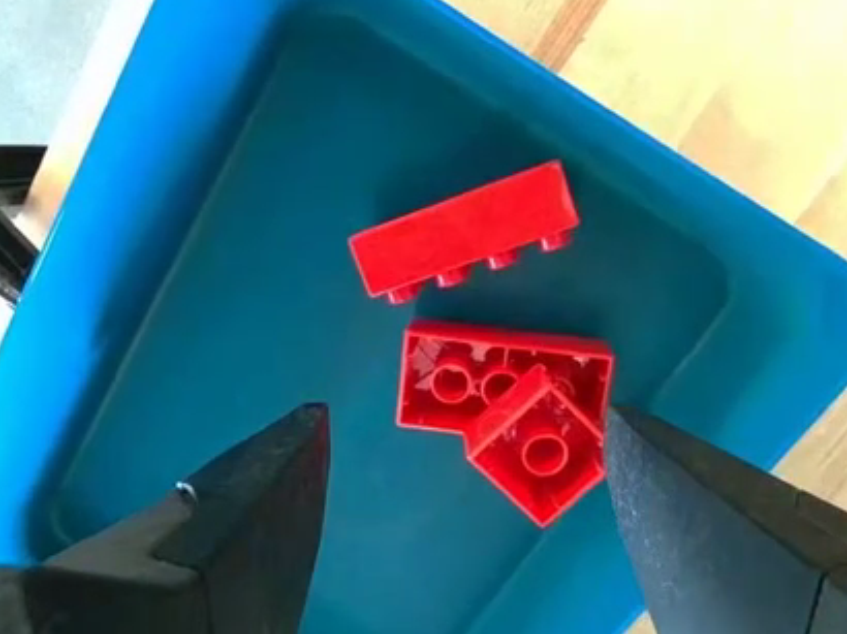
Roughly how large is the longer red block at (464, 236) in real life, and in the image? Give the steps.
Physical span ≈ 6.5 cm
Edges: (360, 275), (571, 198)
Span in the image = √((571 − 360)² + (275 − 198)²) = 225 px
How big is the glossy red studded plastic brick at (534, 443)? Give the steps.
Physical span ≈ 3.7 cm
Edges: (494, 401), (582, 495)
Span in the image = √((582 − 494)² + (495 − 401)²) = 129 px
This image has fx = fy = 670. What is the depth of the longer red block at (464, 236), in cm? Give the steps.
Depth = focal length × physical span ÷ span in the image = 670 × 6.5 ÷ 225 = 19.4 cm
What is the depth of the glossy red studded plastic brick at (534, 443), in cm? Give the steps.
Depth = focal length × physical span ÷ span in the image = 670 × 3.7 ÷ 129 = 19.2 cm
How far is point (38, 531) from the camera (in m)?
0.269
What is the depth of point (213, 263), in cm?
24.1
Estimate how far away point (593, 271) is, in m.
0.222
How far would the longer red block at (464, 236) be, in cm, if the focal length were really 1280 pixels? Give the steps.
Depth = focal length × physical span ÷ span in the image = 1280 × 6.5 ÷ 225 = 37.0 cm
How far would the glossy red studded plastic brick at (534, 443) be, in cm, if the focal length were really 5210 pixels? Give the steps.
Depth = focal length × physical span ÷ span in the image = 5210 × 3.7 ÷ 129 = 149.4 cm
